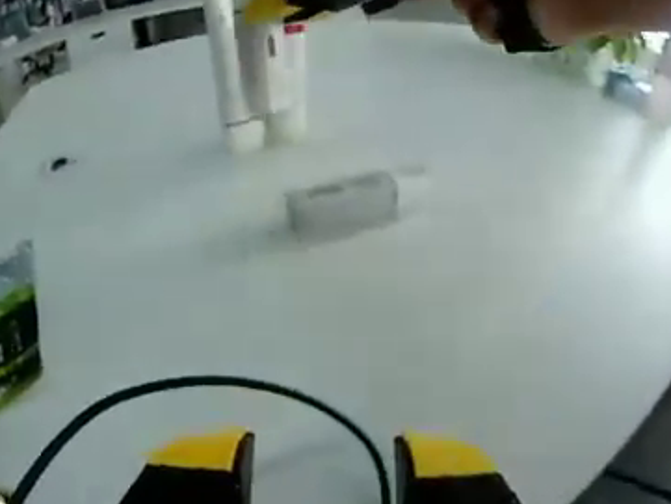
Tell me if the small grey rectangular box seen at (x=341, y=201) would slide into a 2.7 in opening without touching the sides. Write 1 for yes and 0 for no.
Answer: 1
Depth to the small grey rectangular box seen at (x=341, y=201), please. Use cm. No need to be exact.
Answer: about 28 cm
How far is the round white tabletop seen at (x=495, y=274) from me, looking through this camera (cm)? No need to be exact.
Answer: about 26 cm
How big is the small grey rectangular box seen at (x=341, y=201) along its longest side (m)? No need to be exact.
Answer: about 0.08 m
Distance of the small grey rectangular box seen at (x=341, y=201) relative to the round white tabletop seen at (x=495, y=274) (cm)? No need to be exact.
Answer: about 12 cm
